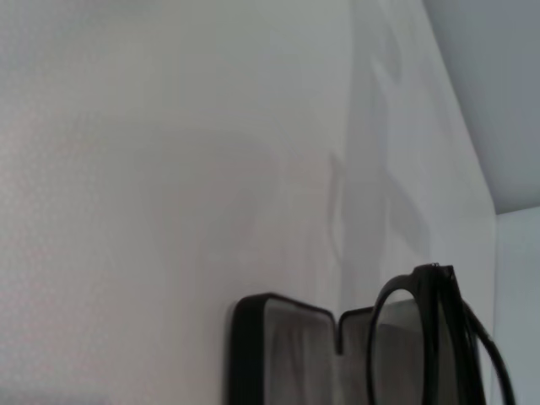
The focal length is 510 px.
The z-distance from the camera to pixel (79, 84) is 16 centimeters.
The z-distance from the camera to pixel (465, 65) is 56 centimeters.
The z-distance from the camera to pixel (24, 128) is 14 centimeters.
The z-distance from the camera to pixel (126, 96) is 18 centimeters.
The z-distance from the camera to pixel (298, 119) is 28 centimeters.
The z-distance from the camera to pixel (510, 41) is 54 centimeters.
